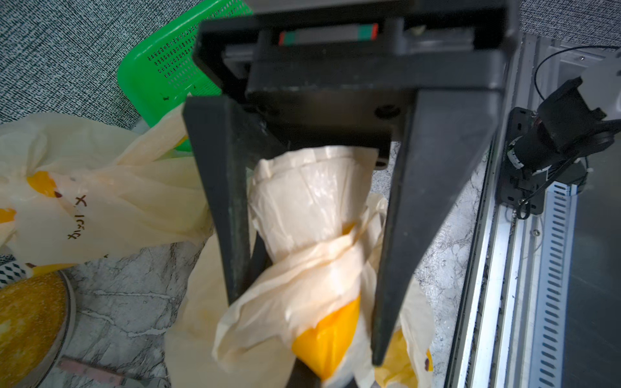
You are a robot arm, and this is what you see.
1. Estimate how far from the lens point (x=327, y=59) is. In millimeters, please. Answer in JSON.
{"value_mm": 63}
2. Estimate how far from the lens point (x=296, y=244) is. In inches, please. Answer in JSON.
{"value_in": 3.0}
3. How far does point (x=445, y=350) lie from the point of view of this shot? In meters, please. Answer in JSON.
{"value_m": 0.317}
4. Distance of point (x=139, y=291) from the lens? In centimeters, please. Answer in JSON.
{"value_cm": 35.0}
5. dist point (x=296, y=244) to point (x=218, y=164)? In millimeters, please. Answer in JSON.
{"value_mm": 37}
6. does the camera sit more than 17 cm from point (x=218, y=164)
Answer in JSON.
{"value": false}
